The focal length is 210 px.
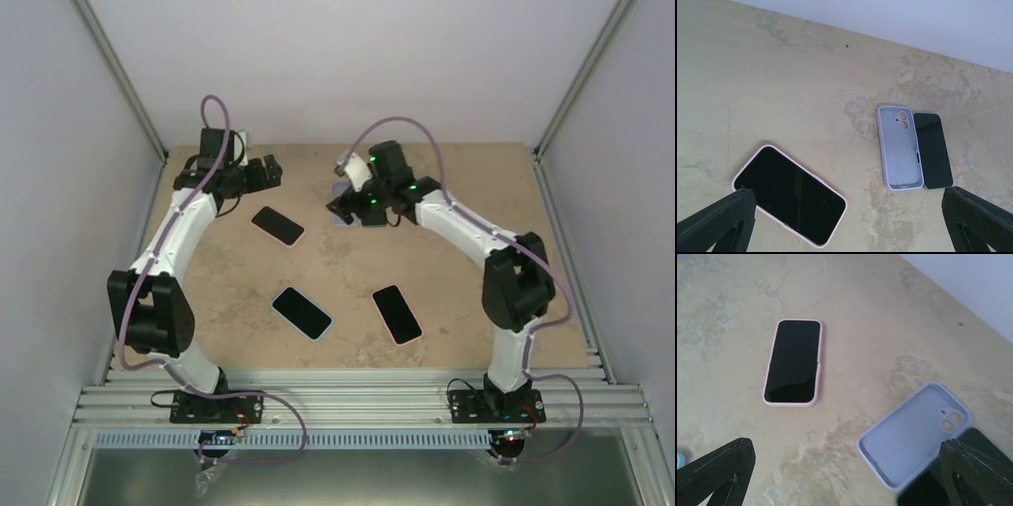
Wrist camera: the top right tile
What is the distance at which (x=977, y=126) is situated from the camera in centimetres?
47.6

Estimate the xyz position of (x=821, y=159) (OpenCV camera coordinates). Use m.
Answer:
(-0.037, 0.051, 0.318)

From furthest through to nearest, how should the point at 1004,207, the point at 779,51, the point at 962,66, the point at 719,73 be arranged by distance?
the point at 962,66
the point at 1004,207
the point at 779,51
the point at 719,73

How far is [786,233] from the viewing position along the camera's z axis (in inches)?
10.65

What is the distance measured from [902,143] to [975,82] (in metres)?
0.313

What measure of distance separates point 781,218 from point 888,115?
0.813ft

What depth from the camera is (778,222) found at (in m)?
0.270

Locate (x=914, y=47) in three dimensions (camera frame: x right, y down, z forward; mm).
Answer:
(163, -186, 478)

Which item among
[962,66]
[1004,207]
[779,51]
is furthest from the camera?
[962,66]

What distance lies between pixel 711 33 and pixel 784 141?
0.201 meters

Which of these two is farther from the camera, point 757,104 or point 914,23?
point 914,23

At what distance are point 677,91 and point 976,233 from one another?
0.349 m

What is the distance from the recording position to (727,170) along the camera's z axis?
0.876 feet

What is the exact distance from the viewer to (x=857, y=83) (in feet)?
1.264

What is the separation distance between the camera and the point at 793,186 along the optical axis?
28.1cm

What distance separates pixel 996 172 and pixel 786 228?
18.05 inches

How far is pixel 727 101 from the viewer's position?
29.2cm

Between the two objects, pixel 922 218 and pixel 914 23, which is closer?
pixel 922 218

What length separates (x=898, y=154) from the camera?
367mm

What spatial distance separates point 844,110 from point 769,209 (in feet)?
0.627

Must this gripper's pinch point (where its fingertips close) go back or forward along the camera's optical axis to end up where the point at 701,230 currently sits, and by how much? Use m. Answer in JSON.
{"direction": "back", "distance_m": 0.033}

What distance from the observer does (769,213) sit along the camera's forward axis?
26.1 centimetres

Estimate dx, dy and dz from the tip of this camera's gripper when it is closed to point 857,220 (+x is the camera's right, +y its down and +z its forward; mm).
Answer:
(15, 108, 214)

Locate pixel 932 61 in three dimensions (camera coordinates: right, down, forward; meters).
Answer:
(0.206, -0.154, 0.486)

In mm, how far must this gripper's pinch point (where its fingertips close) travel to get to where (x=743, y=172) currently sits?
217

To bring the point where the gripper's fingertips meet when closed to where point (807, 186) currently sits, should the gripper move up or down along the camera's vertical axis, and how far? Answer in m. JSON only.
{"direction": "down", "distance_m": 0.051}

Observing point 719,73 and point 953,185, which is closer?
point 719,73
